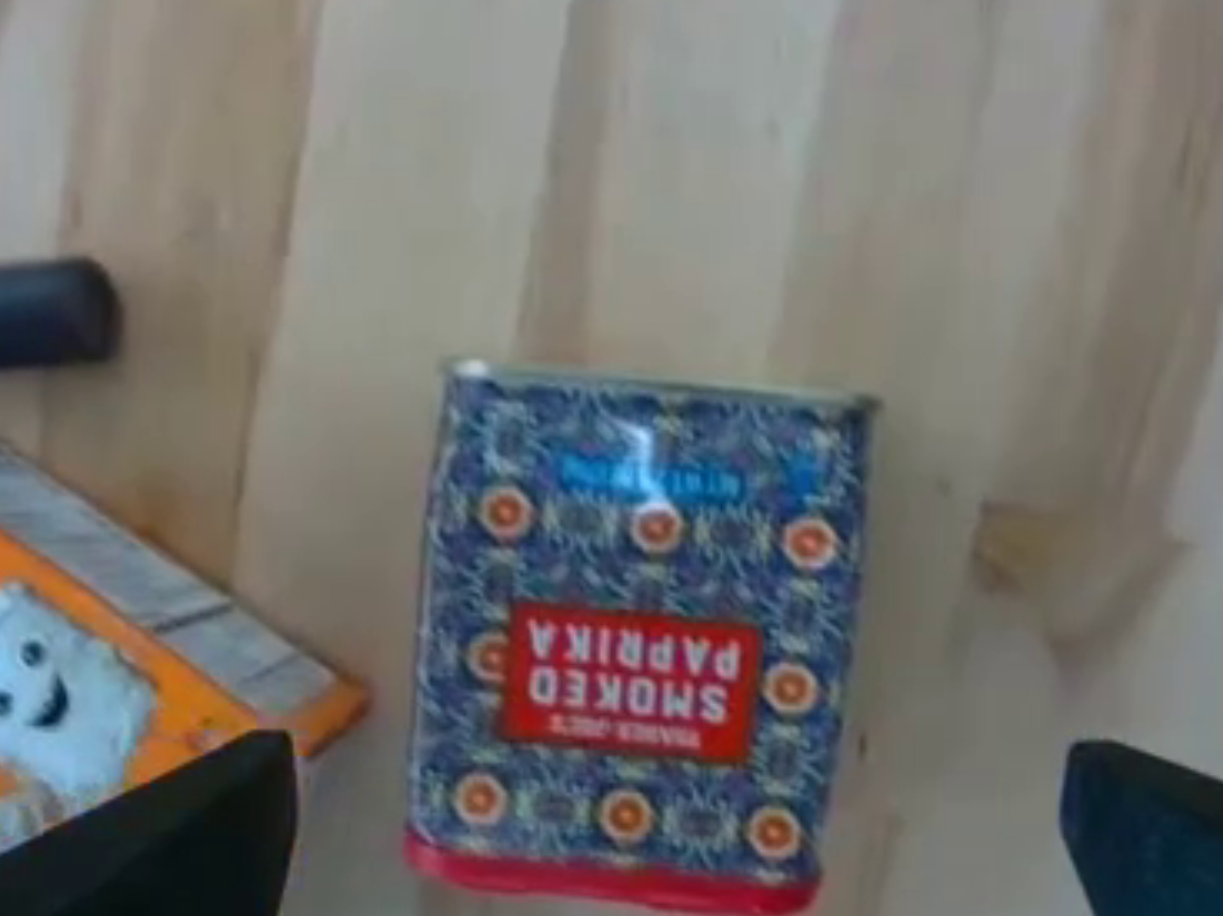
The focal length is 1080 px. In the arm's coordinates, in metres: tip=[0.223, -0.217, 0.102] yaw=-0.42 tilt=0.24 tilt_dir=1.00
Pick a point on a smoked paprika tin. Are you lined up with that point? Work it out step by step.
Smoked paprika tin: at (648, 504)
Where the gripper would land: (644, 684)
Error right in the picture ≈ 0.001 m
Error up in the picture ≈ 0.027 m
Picture right, in the arm's axes = (cos(yaw), sin(yaw)) = (cos(-0.42), sin(-0.42)) = (0.913, -0.408)
Picture up, in the arm's axes = (-sin(yaw), cos(yaw)) = (0.408, 0.913)
Move = error right × picture right + error up × picture up = 0.001 × (0.913, -0.408) + 0.027 × (0.408, 0.913) = (0.012, 0.024) m
Target = tip + move = (0.223, -0.217) + (0.012, 0.024) = (0.235, -0.193) m
Length of the move = √(0.012² + 0.024²) = 0.027 m
Lined up (within 0.02 m)? 0.027 ≥ 0.02, so no
